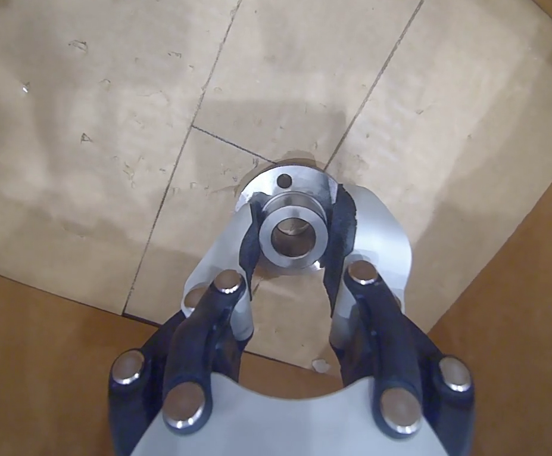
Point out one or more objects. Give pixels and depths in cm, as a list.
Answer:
- flanged metal bushing (271, 235): 11.6 cm

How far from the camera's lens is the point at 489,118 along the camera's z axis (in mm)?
116

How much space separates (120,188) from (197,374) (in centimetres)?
9.4

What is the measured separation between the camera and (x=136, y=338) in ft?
0.506

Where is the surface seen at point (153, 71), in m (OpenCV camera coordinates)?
(-0.048, -0.060, 0.108)

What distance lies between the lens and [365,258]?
0.314 ft

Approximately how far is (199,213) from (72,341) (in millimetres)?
85

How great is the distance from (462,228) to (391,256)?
0.073 meters

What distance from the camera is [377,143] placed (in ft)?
0.396

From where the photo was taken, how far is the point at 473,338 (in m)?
0.144

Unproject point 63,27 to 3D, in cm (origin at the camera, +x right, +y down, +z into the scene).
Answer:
(-7.8, -7.3, 10.0)

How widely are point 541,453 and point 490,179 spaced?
117 millimetres

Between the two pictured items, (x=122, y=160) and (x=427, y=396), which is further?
(x=122, y=160)

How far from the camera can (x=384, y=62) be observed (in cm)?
10.7

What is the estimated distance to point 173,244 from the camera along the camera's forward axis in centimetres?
14.0

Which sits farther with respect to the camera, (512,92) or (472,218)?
(472,218)

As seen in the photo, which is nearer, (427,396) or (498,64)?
(427,396)

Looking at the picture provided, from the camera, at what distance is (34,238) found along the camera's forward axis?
136mm
